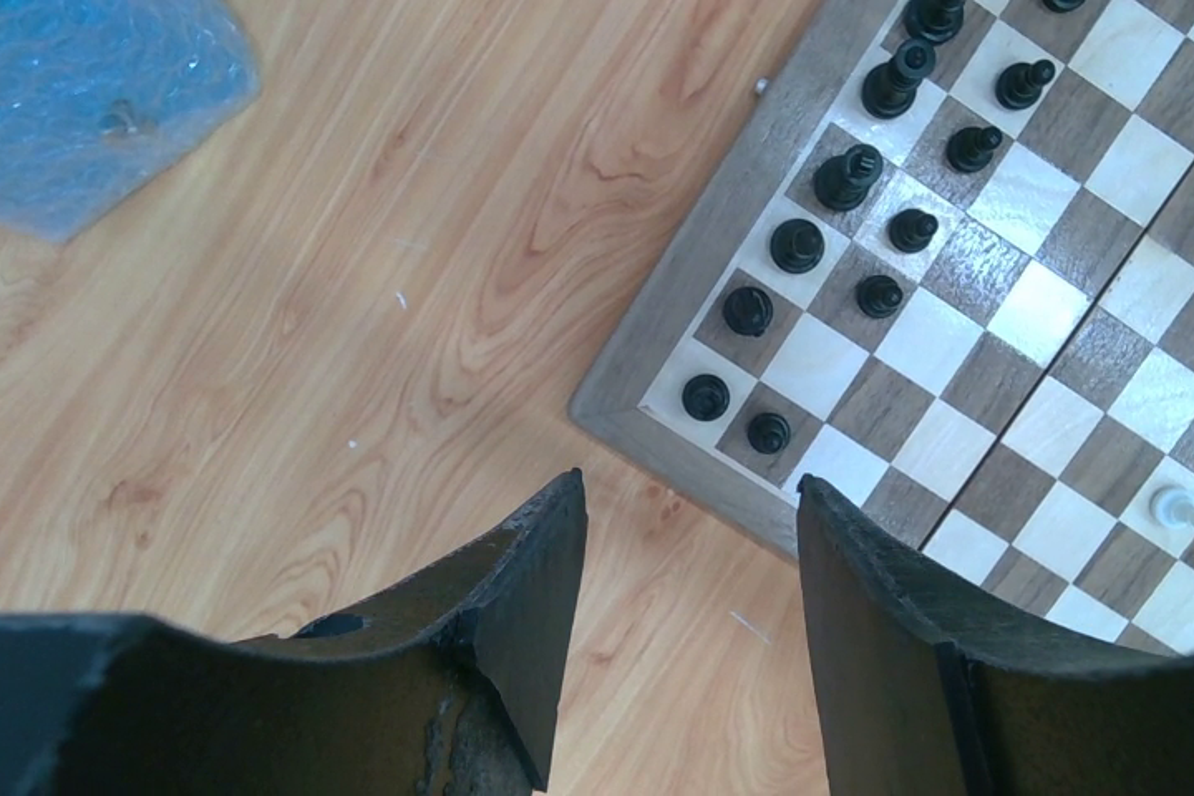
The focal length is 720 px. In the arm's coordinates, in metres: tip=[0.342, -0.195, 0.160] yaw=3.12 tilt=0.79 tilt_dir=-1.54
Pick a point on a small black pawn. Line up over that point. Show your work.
Small black pawn: pixel (975, 141)
Where the gripper would land: (706, 421)
Gap right in the image ≈ 0.089 m
Gap up in the image ≈ 0.098 m
Image right, in the arm's axes = (cos(yaw), sin(yaw)) = (cos(3.12), sin(3.12)) = (-1.000, 0.022)
Image up, in the arm's axes = (-sin(yaw), cos(yaw)) = (-0.022, -1.000)
Move = gap right · image right + gap up · image up = 0.089 · (-1.000, 0.022) + 0.098 · (-0.022, -1.000) = (-0.091, -0.096) m
Target = tip + move = (0.342, -0.195) + (-0.091, -0.096) = (0.251, -0.291) m
Length of the move = √((-0.091)² + (-0.096)²) = 0.132 m
Lined up before the move (within 0.02 m)? 0.132 ≥ 0.02, so no
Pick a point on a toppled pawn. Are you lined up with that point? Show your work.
Toppled pawn: pixel (1024, 82)
Where the gripper would land: (706, 421)
Gap right in the image ≈ 0.106 m
Gap up in the image ≈ 0.119 m
Image right, in the arm's axes = (cos(yaw), sin(yaw)) = (cos(3.12), sin(3.12)) = (-1.000, 0.022)
Image up, in the arm's axes = (-sin(yaw), cos(yaw)) = (-0.022, -1.000)
Move = gap right · image right + gap up · image up = 0.106 · (-1.000, 0.022) + 0.119 · (-0.022, -1.000) = (-0.109, -0.117) m
Target = tip + move = (0.342, -0.195) + (-0.109, -0.117) = (0.233, -0.312) m
Length of the move = √((-0.109)² + (-0.117)²) = 0.160 m
Lined up (within 0.02 m)? 0.160 ≥ 0.02, so no
